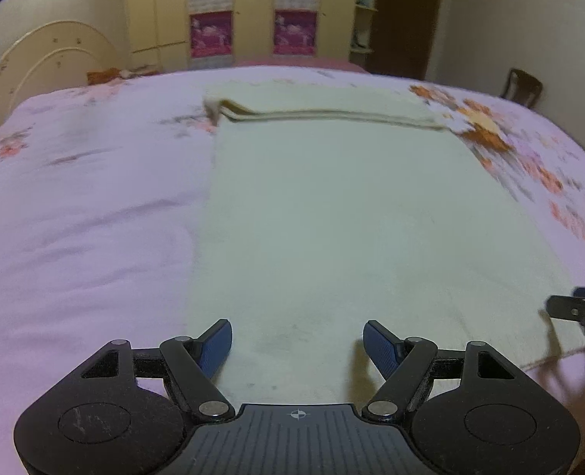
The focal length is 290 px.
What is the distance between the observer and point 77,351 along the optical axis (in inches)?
5.29

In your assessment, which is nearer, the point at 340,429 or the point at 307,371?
the point at 340,429

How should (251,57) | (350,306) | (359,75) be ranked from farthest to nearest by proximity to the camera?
(251,57) → (359,75) → (350,306)

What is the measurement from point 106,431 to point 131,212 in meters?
0.221

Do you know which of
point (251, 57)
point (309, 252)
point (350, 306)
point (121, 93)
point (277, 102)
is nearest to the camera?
point (350, 306)

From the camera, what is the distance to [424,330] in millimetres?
159

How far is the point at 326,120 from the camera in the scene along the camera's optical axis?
0.384m

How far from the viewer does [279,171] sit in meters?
0.275

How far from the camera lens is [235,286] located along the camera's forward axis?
0.583ft

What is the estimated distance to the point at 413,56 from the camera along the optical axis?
2770 millimetres

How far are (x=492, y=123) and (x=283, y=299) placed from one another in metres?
0.657

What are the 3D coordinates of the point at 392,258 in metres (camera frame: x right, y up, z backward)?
(0.073, -0.015, -0.201)

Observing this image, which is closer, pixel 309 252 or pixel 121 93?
pixel 309 252

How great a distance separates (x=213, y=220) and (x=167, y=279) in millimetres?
61

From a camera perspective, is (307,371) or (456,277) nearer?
(307,371)

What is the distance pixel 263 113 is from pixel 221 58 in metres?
2.432

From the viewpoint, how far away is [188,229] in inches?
8.48

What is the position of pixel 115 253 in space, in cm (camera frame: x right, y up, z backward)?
(-13.8, -1.0, -19.3)

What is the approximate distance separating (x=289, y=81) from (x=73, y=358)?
58.4 cm

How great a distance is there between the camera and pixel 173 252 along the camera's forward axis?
198 millimetres

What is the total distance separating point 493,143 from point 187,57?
2.623m

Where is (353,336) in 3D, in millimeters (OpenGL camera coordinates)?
(35, -57, -157)

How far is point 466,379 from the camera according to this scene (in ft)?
0.208
